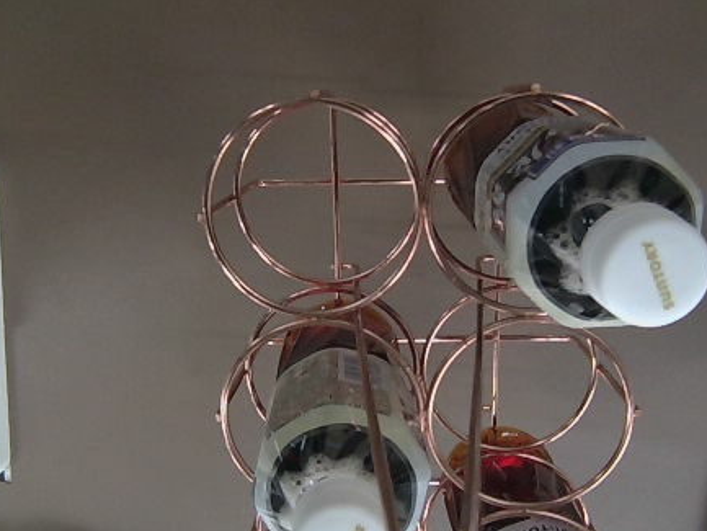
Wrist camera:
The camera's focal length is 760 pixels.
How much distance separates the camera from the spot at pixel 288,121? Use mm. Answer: 503 mm
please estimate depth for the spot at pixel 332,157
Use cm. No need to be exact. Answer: 50 cm
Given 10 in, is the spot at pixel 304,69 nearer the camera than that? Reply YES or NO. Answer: NO
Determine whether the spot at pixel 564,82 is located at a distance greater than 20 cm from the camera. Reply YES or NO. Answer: YES
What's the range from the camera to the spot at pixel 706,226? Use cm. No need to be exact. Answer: 47 cm
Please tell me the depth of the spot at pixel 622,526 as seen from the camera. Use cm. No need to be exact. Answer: 53 cm
